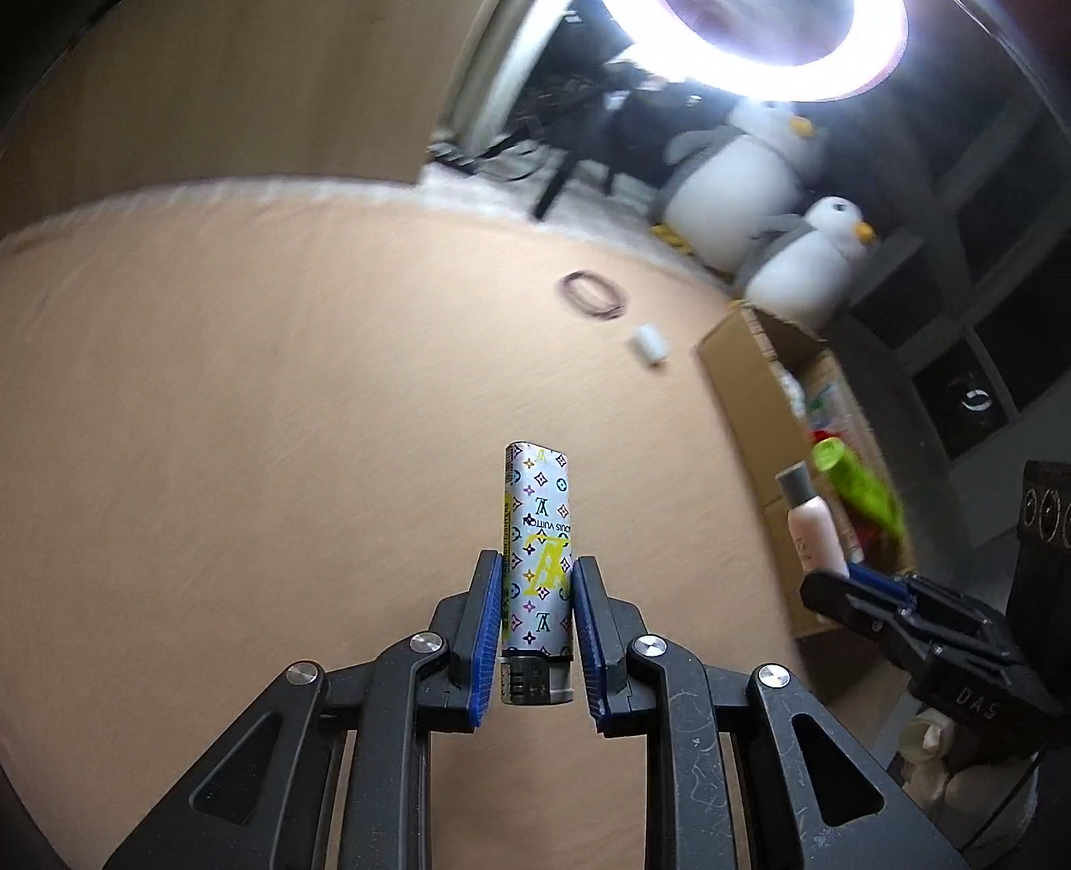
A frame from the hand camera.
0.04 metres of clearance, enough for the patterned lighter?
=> Yes
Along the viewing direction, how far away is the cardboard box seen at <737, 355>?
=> 0.287 metres
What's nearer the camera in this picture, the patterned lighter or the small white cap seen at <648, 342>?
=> The patterned lighter
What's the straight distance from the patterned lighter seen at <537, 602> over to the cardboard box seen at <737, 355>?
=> 0.263 metres
